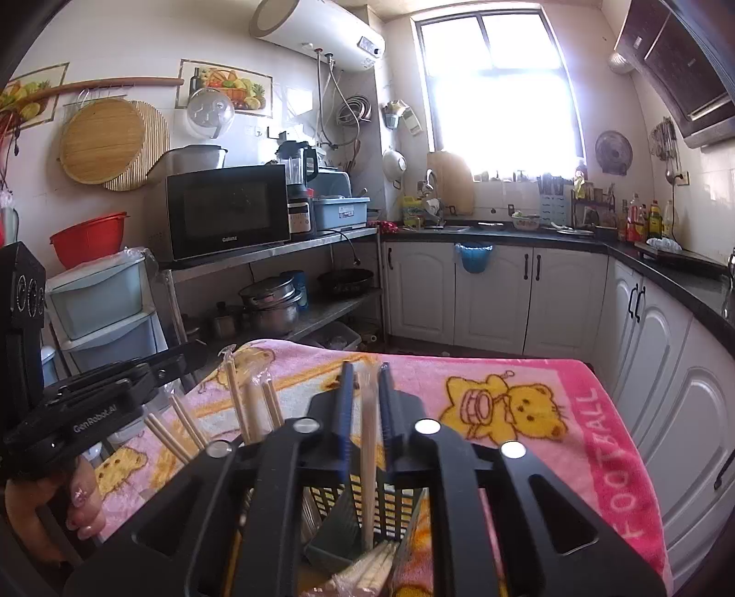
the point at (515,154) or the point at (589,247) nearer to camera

It's the point at (589,247).

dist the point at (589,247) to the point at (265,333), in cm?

I get 150.8 cm.

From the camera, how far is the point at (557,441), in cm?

Maybe 29.5 cm.

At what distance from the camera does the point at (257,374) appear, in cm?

About 56.1 cm from the camera.

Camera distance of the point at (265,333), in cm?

Maybe 105.0 cm.

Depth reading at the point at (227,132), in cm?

It's about 105.7 cm away.

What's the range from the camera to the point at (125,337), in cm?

56.8 cm, roughly.

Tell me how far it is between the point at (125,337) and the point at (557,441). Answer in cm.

98.2 cm

